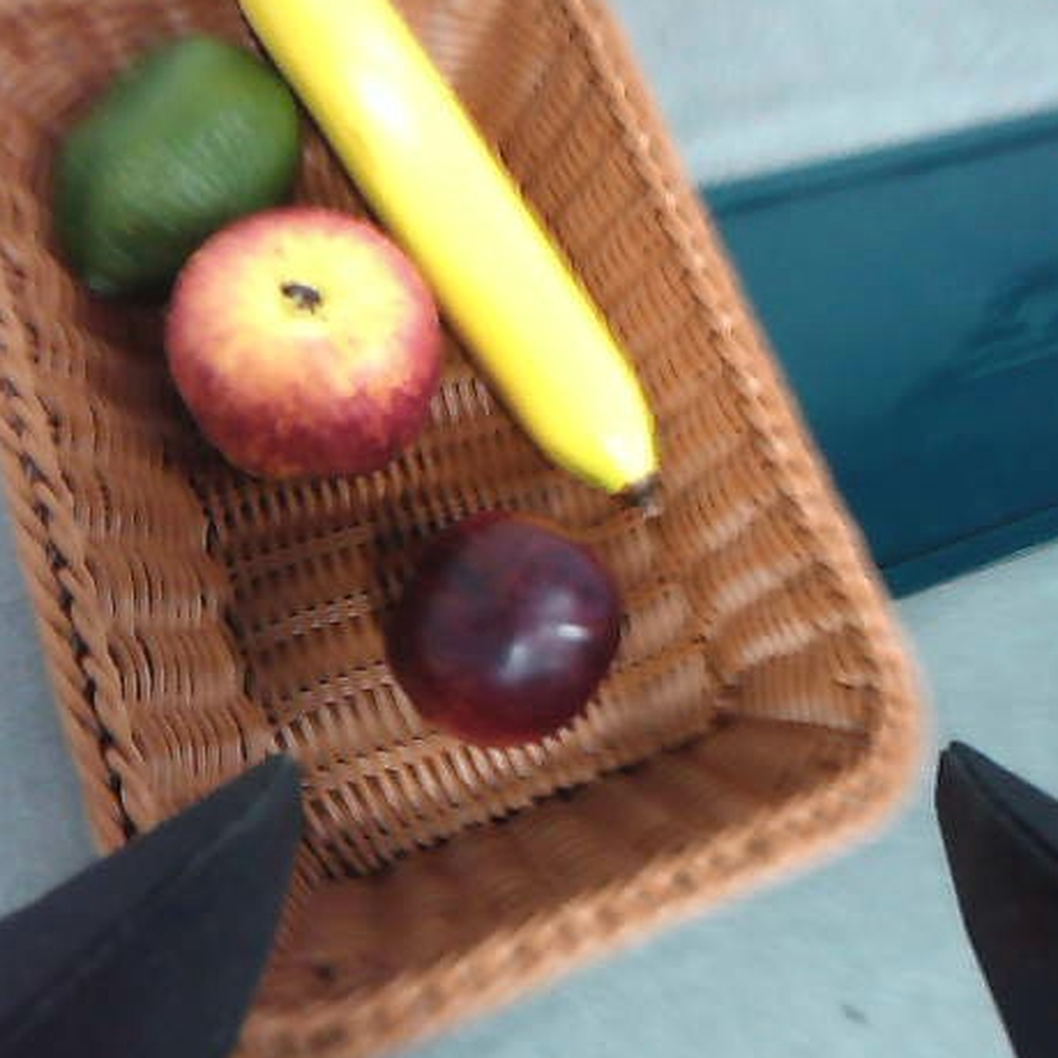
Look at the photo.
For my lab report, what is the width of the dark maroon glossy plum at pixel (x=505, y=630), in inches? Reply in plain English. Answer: Width-wise, the dark maroon glossy plum at pixel (x=505, y=630) comes in at 2.2 inches.
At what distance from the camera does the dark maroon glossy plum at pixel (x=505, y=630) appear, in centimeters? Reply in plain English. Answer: In camera coordinates, the dark maroon glossy plum at pixel (x=505, y=630) has a depth of 24.9 centimeters.
